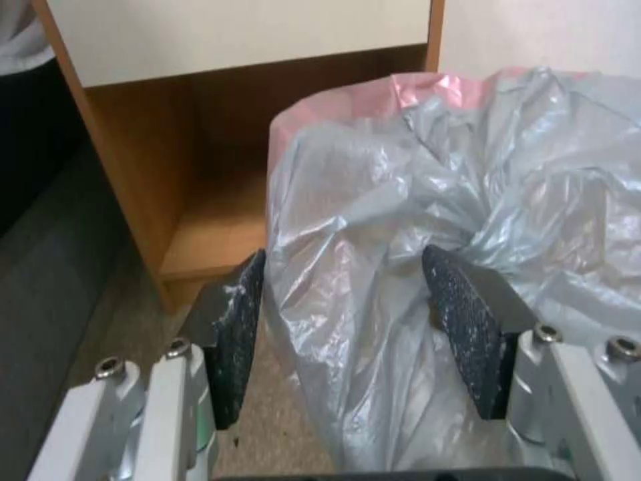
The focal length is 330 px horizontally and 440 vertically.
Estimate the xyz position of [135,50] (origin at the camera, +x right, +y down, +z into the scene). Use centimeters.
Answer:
(-19.0, -15.0, 33.2)

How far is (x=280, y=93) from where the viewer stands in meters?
0.63

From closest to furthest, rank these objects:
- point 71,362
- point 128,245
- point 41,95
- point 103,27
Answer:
point 103,27
point 41,95
point 71,362
point 128,245

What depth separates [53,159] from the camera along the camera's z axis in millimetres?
414

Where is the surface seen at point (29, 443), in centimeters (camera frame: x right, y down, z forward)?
(-34.8, 17.9, 38.7)

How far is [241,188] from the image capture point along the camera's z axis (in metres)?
0.59

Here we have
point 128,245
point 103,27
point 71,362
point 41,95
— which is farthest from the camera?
point 128,245

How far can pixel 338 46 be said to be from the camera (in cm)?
33.7

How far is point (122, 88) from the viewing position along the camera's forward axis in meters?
0.40

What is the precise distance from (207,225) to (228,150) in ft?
0.60

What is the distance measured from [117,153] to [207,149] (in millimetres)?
279

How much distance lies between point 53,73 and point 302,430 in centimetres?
44.4

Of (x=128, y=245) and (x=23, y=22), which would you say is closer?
(x=23, y=22)

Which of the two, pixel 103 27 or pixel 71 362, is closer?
pixel 103 27

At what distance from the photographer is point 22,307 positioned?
385 millimetres

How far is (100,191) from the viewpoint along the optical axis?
0.51m

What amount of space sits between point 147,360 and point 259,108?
0.39 metres

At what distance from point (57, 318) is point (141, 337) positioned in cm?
10.4

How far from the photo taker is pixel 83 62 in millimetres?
337

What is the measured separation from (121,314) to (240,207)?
224 mm

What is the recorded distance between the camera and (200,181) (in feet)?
1.99

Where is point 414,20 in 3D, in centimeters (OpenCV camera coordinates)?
(9.4, -16.8, 32.5)

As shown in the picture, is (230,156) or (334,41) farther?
(230,156)
